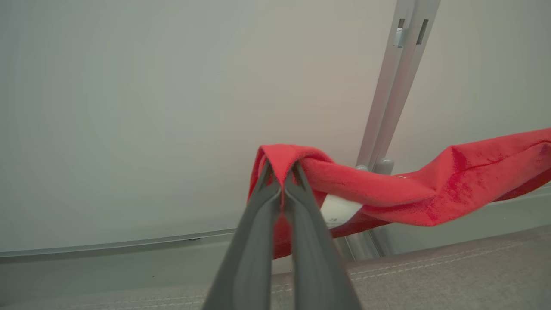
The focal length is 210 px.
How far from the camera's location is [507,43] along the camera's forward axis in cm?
30.3

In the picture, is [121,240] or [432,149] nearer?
[432,149]

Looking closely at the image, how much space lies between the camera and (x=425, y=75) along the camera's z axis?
32.2cm

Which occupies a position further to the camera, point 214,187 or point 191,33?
point 214,187

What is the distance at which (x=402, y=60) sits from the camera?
0.987 ft

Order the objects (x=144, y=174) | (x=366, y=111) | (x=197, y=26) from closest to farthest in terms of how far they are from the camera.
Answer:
(x=197, y=26) → (x=366, y=111) → (x=144, y=174)

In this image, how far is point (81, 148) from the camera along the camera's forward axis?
0.330 meters

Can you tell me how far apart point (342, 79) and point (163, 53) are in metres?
0.247

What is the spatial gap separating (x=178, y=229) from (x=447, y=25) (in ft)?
1.994

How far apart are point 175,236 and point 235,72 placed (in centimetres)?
40.3

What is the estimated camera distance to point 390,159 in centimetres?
41.6

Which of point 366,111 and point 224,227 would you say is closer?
point 366,111

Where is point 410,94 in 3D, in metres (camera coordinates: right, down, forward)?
(0.217, -0.084, 0.337)

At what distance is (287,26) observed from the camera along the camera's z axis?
261 millimetres

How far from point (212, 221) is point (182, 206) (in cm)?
7.5

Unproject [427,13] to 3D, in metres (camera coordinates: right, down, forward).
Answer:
(0.199, -0.176, 0.269)

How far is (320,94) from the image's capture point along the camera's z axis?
315 mm

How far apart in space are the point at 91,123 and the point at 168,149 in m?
0.118

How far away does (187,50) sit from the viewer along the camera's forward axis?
26.6cm

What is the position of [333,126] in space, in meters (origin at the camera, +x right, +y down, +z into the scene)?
(0.095, -0.031, 0.349)

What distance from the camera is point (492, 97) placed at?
0.355 meters

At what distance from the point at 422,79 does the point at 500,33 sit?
0.127 m

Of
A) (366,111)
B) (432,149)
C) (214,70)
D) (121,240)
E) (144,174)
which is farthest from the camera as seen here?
(121,240)
